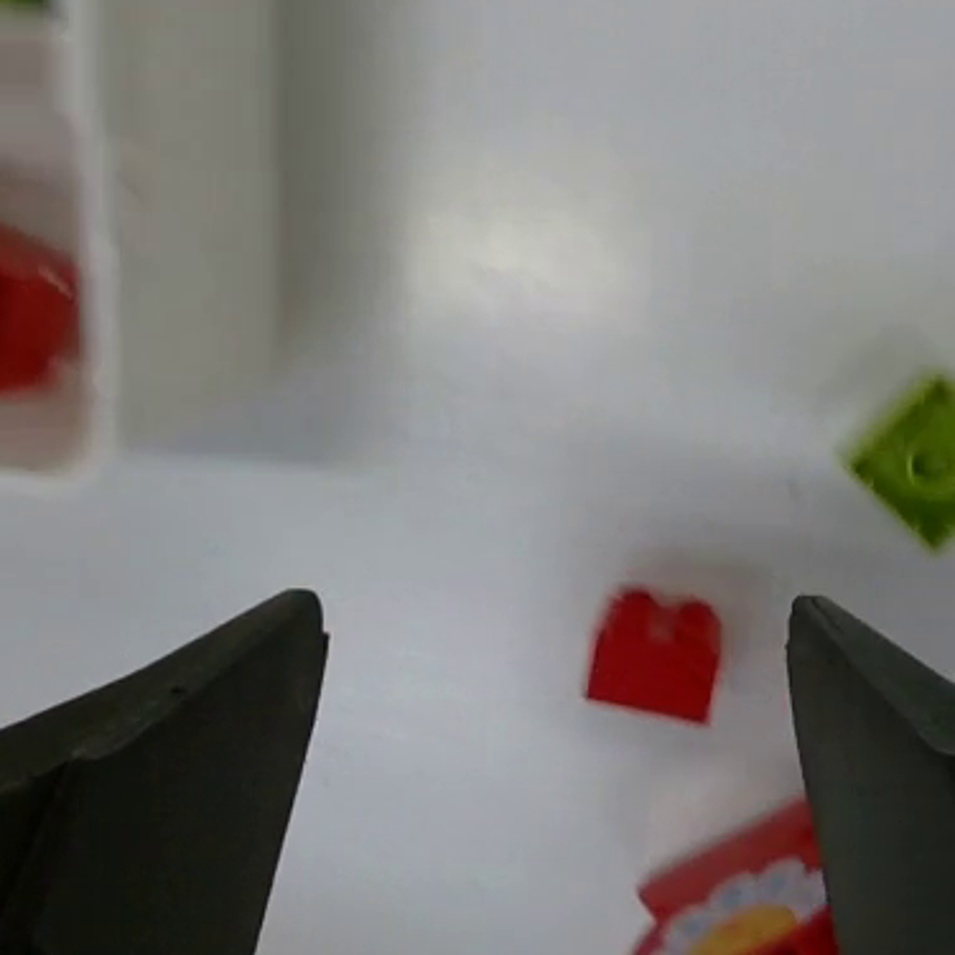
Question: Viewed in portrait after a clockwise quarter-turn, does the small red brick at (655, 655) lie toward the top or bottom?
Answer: Bottom

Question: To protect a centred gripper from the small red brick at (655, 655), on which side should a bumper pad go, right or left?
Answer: Right

